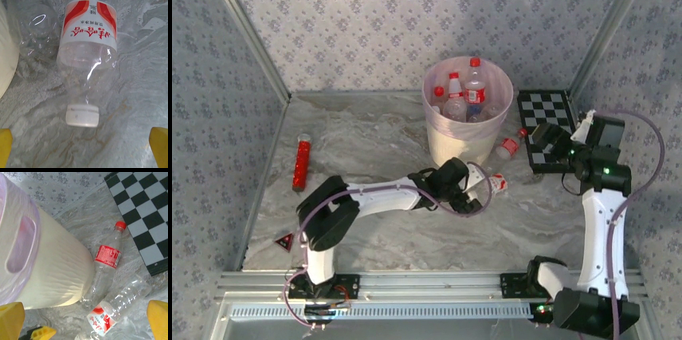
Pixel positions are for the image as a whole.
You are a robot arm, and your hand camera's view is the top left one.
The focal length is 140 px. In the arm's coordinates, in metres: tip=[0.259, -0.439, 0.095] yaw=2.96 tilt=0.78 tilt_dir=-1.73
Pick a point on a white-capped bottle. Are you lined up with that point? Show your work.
White-capped bottle: at (87, 52)
Going straight down, the gripper lands at: (81, 134)
Gap right in the picture ≈ 0.007 m
Gap up in the picture ≈ 0.068 m
Picture right, in the arm's axes = (cos(yaw), sin(yaw)) = (cos(2.96), sin(2.96)) = (-0.984, 0.181)
Picture up, in the arm's axes = (-sin(yaw), cos(yaw)) = (-0.181, -0.984)
Move = gap right × picture right + gap up × picture up = 0.007 × (-0.984, 0.181) + 0.068 × (-0.181, -0.984) = (-0.019, -0.066) m
Target = tip + move = (0.259, -0.439) + (-0.019, -0.066) = (0.240, -0.505) m
Length of the move = √((-0.019)² + (-0.066)²) = 0.069 m
Lined up (within 0.02 m)? 0.069 ≥ 0.02, so no
